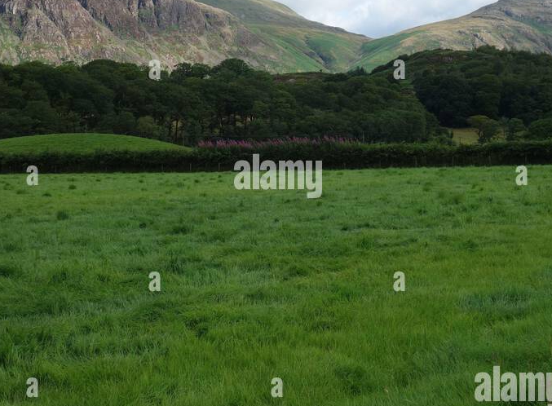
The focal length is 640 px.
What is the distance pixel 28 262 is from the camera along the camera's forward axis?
1295 centimetres

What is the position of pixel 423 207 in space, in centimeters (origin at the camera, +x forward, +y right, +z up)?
(2085, 478, -15)

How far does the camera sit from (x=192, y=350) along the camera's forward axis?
25.8 ft

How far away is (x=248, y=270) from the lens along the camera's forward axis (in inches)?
496

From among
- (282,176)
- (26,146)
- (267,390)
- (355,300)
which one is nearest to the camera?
(267,390)

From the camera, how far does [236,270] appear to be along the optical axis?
12.4 metres

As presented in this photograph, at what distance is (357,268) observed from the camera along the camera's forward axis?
40.4ft

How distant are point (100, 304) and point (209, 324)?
87.6 inches

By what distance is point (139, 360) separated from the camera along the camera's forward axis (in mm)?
7473

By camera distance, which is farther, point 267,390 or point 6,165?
point 6,165

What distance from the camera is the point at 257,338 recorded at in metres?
8.26

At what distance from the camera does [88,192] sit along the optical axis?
30.8 meters

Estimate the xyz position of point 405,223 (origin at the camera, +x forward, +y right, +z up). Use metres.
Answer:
(18.04, 3.63, -0.59)

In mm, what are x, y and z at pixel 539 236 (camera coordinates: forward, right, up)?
(15297, 6265, -791)

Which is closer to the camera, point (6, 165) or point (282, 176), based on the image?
point (282, 176)

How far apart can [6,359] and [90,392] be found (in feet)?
5.70

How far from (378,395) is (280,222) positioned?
1201 centimetres

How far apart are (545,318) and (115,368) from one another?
215 inches

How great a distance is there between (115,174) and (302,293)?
3836 centimetres

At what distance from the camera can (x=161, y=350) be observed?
7.91 meters

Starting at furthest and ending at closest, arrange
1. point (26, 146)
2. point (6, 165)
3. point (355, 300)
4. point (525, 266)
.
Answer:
point (26, 146)
point (6, 165)
point (525, 266)
point (355, 300)

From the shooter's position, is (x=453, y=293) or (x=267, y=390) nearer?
(x=267, y=390)

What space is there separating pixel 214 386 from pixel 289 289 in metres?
4.31
